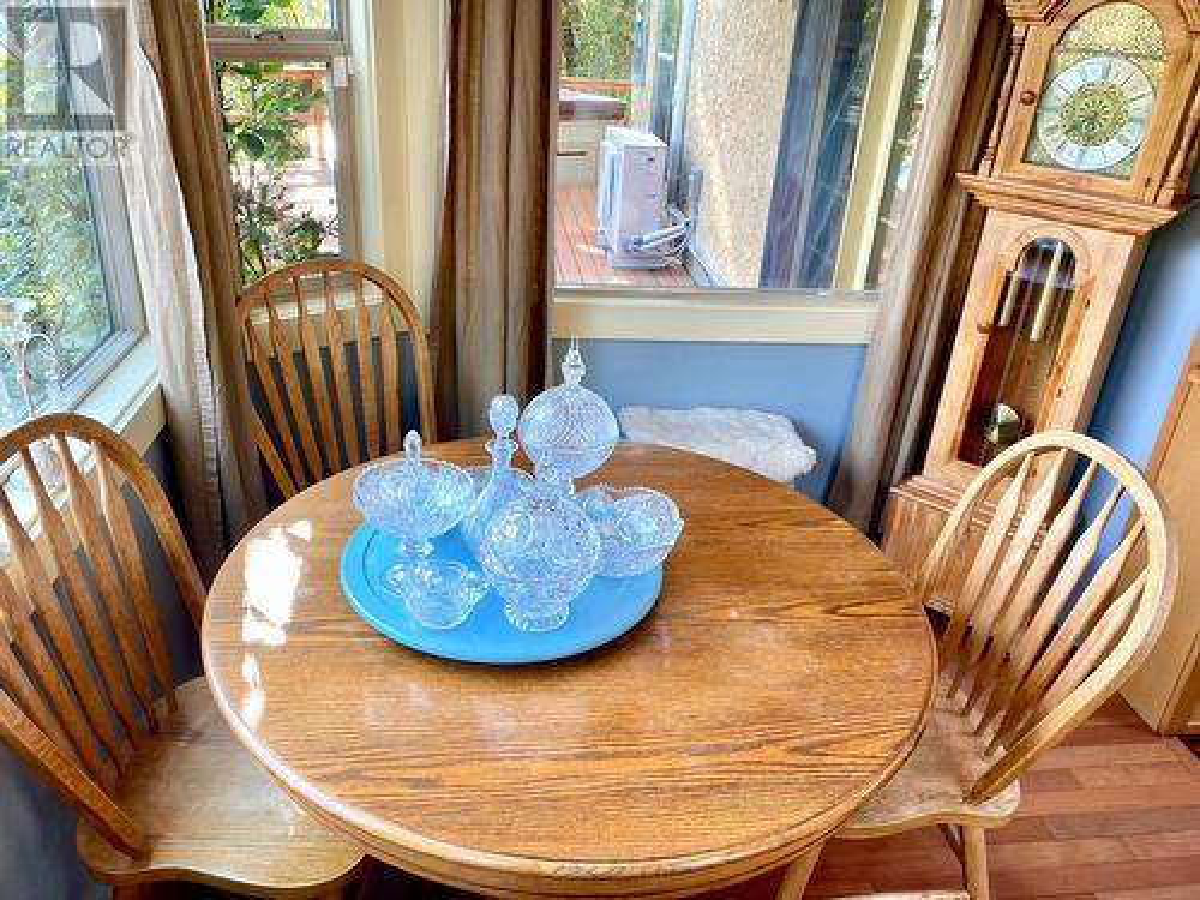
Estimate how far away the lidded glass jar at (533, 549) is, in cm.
118.8
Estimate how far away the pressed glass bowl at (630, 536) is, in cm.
135.5
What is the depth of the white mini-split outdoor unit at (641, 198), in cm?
237.3
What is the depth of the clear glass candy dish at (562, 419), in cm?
145.3
